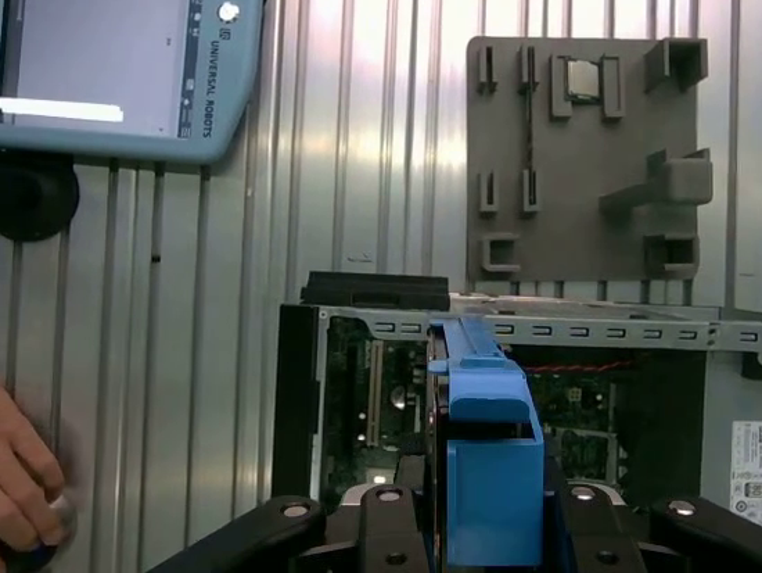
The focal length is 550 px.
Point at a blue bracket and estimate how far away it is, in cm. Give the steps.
Location: (493, 475)
Edges: (447, 447), (542, 437)
Size in the image = √((542 - 447)² + (447 - 437)²) = 96 px
True size ≈ 2.1 cm
Distance from the camera = focal length × true size / size in the image = 550 × 2.1 / 96 = 12.0 cm
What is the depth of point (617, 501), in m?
0.118
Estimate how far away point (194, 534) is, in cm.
47.7
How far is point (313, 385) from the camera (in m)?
0.313
